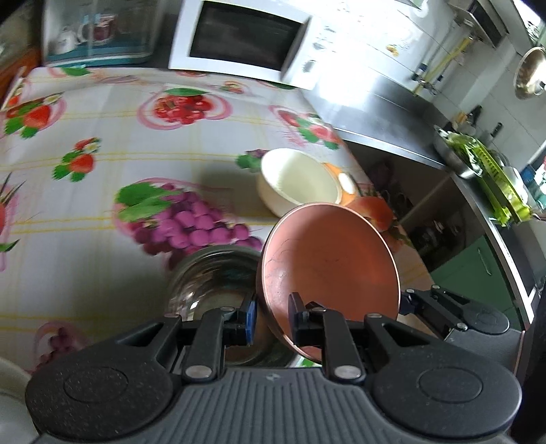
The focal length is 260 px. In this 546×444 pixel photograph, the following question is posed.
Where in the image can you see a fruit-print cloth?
[102,191]

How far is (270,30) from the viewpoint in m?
0.501

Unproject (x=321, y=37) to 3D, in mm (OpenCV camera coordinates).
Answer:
(135, -551, 534)

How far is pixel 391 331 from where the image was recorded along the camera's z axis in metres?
0.085

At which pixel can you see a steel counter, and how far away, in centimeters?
(392, 116), 95.3 centimeters

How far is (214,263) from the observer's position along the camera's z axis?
22.4 cm

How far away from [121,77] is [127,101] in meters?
0.141

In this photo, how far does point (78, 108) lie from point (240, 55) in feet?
1.408

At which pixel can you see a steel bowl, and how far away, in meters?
(212,280), 0.226 meters

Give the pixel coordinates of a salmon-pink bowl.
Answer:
(329, 270)

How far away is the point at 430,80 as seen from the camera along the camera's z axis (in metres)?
1.027

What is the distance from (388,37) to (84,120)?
4.100ft

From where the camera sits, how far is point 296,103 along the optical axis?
0.602 meters

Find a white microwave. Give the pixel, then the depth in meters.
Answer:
(246, 44), 0.524 meters

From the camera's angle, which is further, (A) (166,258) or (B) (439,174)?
(B) (439,174)

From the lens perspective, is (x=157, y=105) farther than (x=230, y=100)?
No

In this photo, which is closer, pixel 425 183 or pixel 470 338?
pixel 470 338

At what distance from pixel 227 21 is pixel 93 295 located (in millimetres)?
638

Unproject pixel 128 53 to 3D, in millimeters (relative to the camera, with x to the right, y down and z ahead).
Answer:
(-407, -518, 489)

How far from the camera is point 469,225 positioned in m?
1.269

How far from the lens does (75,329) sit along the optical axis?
17.8cm

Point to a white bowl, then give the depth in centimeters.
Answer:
[300, 183], 37.3 centimeters

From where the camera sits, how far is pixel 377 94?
111.1 cm
